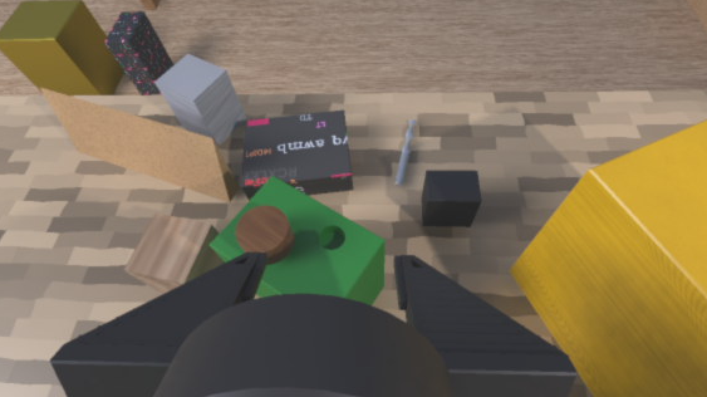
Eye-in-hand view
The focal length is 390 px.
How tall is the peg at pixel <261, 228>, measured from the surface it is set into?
1.5 centimetres.
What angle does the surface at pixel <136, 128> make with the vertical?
15 degrees.
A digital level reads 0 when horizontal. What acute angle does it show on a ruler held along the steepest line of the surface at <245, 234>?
0 degrees.
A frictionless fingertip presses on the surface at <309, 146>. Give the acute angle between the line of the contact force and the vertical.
0 degrees.
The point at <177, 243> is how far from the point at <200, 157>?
6.7 centimetres.
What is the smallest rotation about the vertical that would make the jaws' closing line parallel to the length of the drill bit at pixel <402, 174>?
77 degrees.
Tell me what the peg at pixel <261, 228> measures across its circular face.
2.5 centimetres.
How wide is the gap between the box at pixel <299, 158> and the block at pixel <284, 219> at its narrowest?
3.0 centimetres.
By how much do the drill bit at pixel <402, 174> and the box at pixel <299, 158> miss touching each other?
3.1 centimetres.
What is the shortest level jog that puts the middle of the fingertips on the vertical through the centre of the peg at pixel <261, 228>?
4.7 centimetres.
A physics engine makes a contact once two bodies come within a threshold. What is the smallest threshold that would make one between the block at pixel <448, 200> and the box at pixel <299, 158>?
5.1 centimetres.
